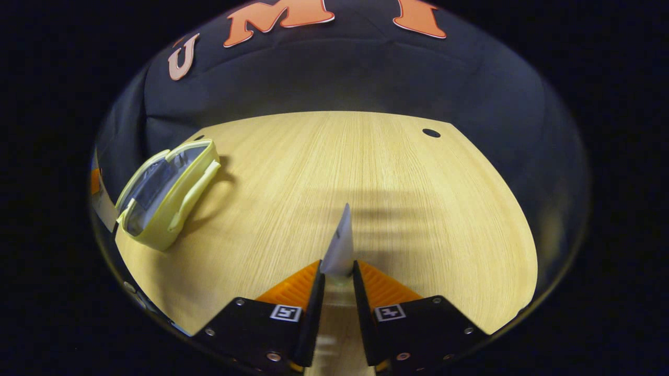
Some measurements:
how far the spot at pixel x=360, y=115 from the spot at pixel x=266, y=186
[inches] 15.6 inches
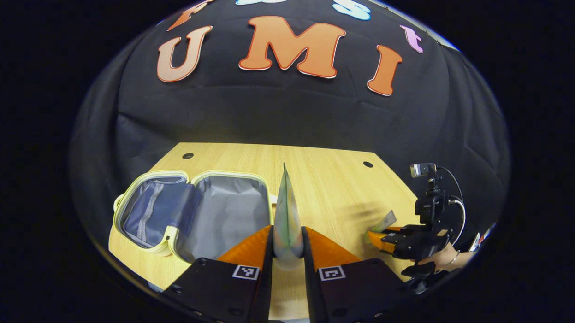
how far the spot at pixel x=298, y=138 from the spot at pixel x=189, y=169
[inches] 20.9 inches
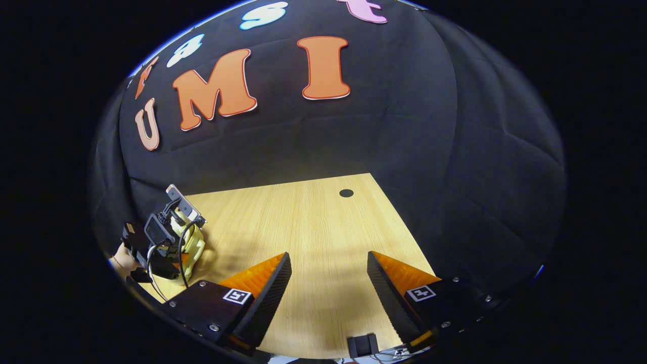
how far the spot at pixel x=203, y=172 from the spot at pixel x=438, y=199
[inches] 41.9 inches
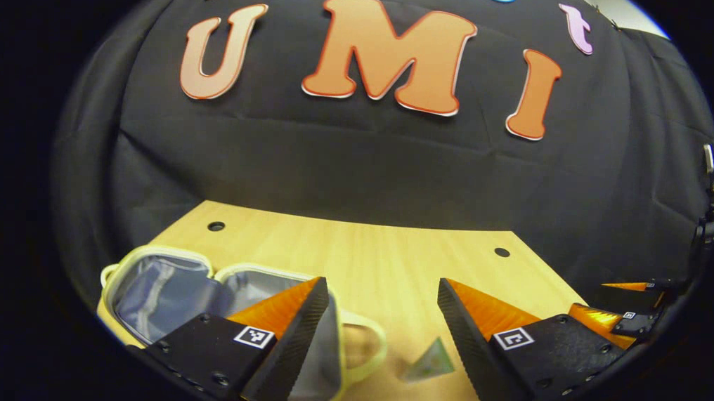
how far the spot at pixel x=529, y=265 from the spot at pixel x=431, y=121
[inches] 23.3 inches
